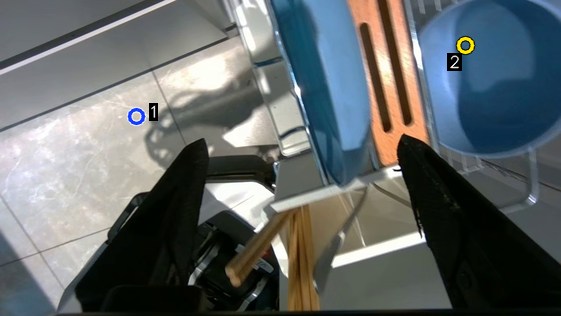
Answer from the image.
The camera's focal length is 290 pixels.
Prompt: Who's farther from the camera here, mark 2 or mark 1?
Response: mark 1

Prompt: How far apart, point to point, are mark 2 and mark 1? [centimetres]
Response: approximately 85.0 cm

